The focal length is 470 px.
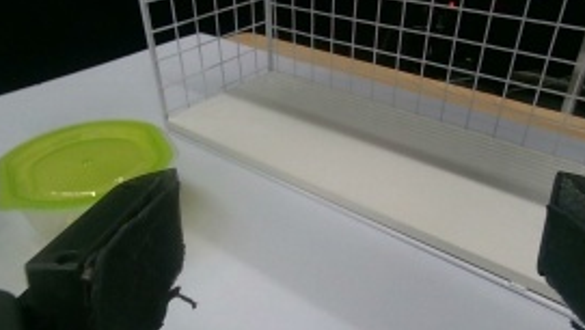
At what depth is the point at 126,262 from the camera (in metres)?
0.075

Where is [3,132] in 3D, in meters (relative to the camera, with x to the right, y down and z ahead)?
(-0.280, -0.031, 0.468)

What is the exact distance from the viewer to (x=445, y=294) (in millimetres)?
281

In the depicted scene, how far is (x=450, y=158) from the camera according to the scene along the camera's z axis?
0.384m

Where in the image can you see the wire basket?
(460, 37)

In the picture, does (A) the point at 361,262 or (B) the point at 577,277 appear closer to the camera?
(B) the point at 577,277

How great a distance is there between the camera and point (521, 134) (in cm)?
42.4

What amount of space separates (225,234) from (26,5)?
439 mm

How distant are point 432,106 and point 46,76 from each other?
0.487 meters

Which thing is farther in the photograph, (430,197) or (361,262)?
(430,197)

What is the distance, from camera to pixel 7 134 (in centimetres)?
46.5

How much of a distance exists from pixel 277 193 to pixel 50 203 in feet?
0.533

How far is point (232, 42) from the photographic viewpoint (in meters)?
0.686

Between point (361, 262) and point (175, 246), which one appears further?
point (361, 262)

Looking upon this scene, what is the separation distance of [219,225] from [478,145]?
230 millimetres

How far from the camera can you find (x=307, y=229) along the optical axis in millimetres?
337

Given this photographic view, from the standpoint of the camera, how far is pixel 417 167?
37.5cm

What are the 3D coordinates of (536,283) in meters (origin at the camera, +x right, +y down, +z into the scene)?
(0.146, 0.071, 0.271)
